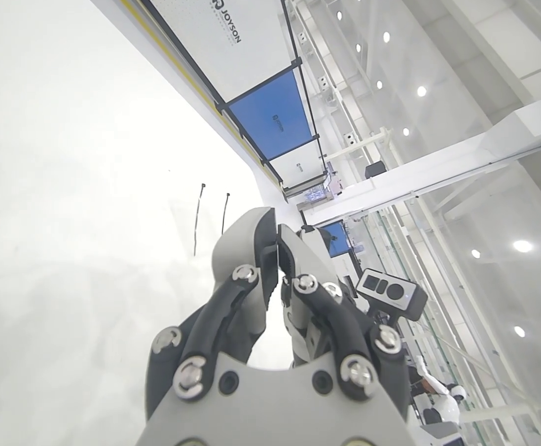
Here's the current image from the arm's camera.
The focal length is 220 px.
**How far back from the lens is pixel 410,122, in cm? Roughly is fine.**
381 centimetres

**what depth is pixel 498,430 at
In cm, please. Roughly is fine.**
376 centimetres

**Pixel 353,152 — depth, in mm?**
4379 millimetres

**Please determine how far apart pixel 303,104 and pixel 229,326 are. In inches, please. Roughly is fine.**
89 inches

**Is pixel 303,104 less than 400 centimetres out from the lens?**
Yep

